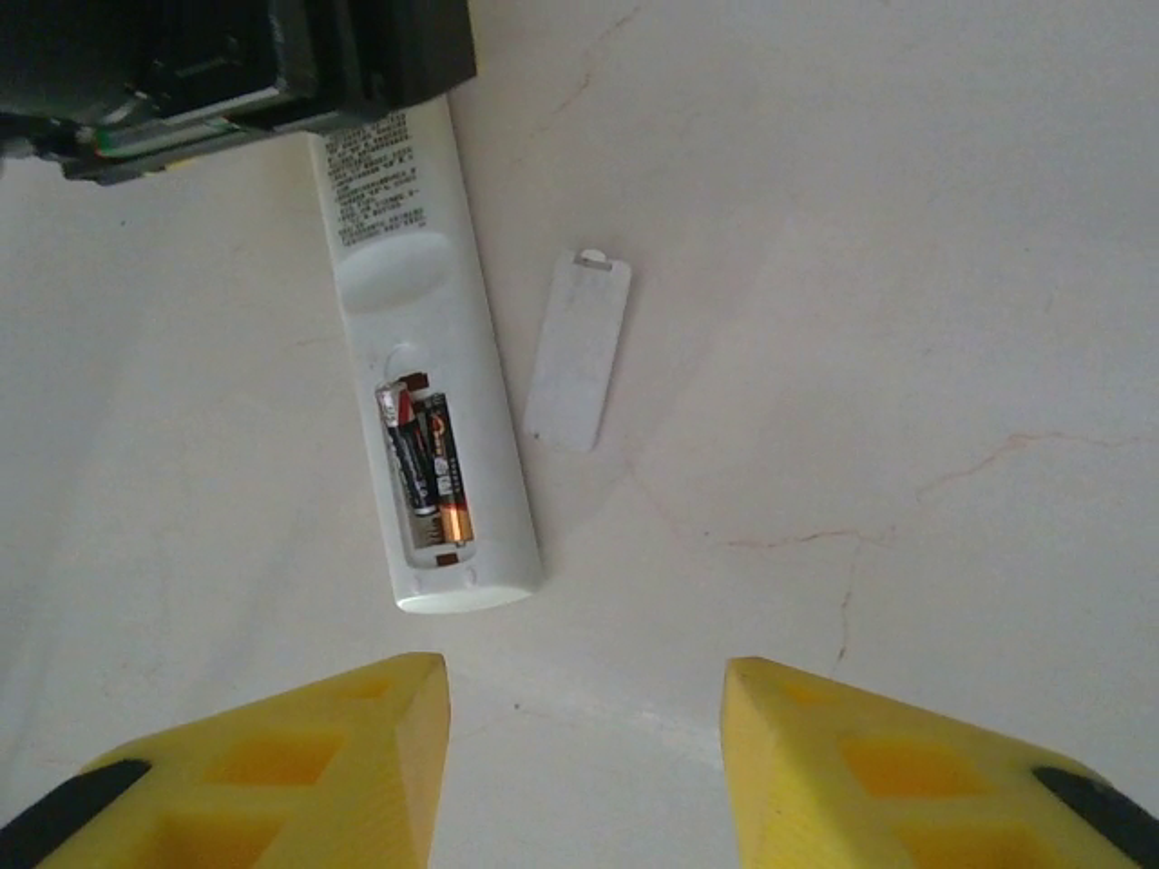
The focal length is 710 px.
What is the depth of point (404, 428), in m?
0.22
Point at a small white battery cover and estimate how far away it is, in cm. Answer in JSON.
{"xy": [580, 348], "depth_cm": 21.8}
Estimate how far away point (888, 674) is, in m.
0.20
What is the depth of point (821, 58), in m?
0.20
